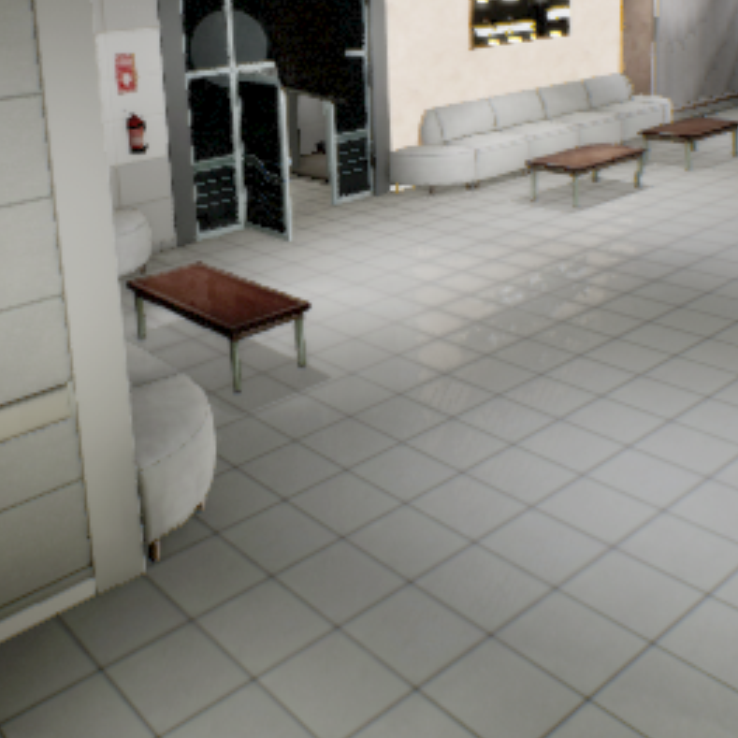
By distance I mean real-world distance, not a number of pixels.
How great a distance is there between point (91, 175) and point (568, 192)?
942 cm

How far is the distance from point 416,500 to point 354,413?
3.74ft

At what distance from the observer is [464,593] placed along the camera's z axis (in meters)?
4.94

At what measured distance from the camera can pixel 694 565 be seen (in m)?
5.19

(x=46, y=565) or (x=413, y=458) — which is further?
(x=413, y=458)

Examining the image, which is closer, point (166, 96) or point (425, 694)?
point (425, 694)

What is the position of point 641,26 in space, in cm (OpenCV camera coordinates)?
(486, -618, 1607)

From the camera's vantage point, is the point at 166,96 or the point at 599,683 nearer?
the point at 599,683

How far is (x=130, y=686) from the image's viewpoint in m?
4.31

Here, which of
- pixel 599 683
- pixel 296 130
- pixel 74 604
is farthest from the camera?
pixel 296 130

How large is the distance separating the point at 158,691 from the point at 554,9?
1278 centimetres

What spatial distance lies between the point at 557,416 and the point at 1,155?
4.25 meters

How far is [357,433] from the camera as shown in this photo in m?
6.40

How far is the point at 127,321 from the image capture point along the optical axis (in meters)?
8.31

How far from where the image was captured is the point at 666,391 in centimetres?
699

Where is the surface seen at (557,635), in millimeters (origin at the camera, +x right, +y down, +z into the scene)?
(815, 1153, 4694)

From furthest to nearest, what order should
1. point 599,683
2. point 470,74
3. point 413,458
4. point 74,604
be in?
point 470,74 > point 413,458 > point 74,604 > point 599,683

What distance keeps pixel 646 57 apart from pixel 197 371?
41.2 ft

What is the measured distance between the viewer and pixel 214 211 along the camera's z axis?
10.8 meters

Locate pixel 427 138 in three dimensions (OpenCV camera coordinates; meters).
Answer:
(0.83, -3.31, 12.71)

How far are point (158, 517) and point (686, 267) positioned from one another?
6.44m

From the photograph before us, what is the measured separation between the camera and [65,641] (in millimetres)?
4540

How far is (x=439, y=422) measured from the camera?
21.5 feet
